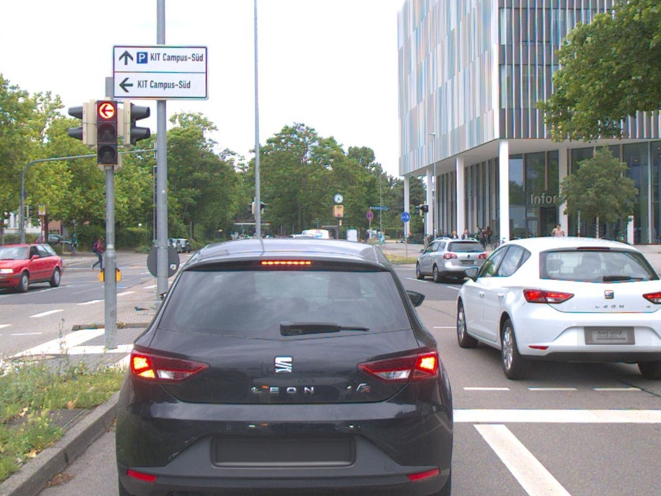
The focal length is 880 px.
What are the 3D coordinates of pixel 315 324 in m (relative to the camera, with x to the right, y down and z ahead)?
(-0.07, 0.34, 4.09)

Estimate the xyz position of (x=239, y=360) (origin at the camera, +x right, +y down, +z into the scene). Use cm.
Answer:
(-42, 50, 406)

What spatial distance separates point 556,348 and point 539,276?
0.86 m

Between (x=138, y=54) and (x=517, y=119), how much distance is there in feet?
176

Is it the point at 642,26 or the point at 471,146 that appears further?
the point at 471,146

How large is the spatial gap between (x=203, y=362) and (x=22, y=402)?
3587 mm

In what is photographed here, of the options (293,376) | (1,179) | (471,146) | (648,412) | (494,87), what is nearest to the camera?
(293,376)

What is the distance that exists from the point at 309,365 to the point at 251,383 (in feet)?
0.91

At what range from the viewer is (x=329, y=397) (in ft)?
13.3

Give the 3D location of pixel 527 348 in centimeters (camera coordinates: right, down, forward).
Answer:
(196, 95, 874)

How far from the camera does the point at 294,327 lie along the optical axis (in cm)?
415

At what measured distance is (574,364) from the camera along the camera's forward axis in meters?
8.13

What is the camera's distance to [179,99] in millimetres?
15901

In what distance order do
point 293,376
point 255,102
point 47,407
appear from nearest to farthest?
point 293,376
point 47,407
point 255,102

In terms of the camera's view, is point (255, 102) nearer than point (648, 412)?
No

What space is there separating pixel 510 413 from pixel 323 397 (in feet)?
12.1

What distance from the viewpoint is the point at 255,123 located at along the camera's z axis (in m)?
42.2

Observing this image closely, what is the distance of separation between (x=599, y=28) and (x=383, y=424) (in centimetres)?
1901

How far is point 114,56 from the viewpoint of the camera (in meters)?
15.9

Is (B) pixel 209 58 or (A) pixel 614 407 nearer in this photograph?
(A) pixel 614 407

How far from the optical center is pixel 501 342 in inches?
384

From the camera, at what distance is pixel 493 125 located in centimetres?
6623

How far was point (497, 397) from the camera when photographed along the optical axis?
325 inches
